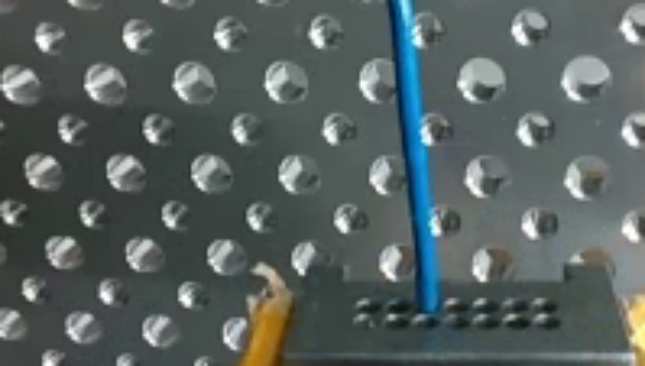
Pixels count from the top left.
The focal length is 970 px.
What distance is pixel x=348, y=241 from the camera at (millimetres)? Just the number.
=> 209
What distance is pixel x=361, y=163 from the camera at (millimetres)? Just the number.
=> 201
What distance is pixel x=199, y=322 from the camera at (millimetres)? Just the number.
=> 230
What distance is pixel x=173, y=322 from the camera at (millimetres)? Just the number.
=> 233
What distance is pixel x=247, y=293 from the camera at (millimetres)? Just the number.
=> 223
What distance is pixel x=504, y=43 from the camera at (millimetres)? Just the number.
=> 181
